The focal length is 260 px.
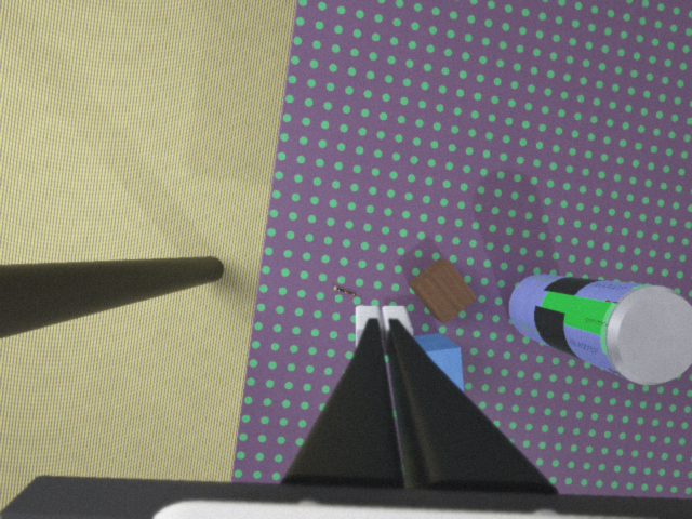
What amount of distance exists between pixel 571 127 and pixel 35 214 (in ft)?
4.569

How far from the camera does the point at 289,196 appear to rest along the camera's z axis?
0.273 metres

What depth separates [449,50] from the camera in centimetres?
28.2

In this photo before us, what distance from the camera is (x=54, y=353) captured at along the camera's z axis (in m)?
0.872

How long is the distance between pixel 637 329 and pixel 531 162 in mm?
191

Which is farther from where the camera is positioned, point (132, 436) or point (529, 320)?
point (132, 436)

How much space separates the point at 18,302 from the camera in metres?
0.301

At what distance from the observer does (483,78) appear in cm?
28.5

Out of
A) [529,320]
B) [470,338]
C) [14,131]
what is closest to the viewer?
[529,320]

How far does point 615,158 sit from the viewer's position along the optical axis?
11.80 inches

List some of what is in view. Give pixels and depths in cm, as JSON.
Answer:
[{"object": "can", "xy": [608, 324], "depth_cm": 18.9}, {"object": "block", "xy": [442, 291], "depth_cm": 26.3}]

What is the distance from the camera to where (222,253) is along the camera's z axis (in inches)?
35.54

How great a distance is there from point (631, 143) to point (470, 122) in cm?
19.4

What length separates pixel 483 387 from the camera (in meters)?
0.296

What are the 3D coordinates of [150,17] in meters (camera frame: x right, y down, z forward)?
(-0.647, -0.801, 0.864)

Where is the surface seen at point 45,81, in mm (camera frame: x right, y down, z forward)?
(-974, -577, 846)

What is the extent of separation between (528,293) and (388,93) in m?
0.256

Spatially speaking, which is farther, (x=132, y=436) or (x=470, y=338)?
(x=132, y=436)
